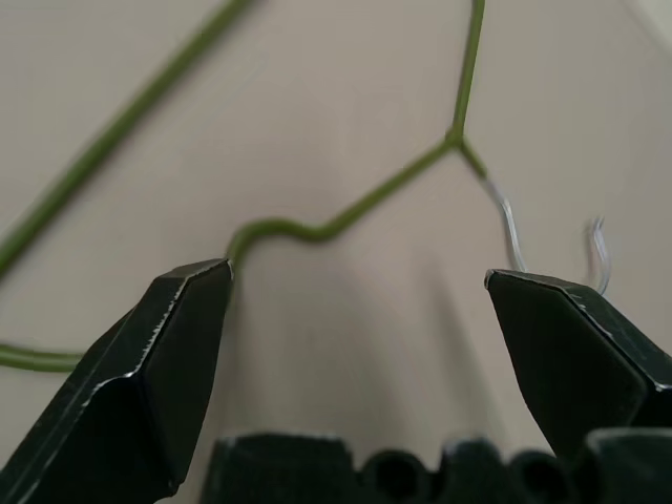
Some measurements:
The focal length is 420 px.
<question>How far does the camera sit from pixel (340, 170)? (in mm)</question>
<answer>147 millimetres</answer>
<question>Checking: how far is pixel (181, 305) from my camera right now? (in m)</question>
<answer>0.069 metres</answer>
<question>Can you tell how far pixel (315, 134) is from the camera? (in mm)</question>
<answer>146 millimetres</answer>
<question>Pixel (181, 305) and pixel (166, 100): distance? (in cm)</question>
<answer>8.5 centimetres</answer>
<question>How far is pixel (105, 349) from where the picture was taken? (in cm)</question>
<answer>6.1 centimetres</answer>
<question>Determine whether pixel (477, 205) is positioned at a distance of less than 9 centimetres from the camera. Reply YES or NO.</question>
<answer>NO</answer>
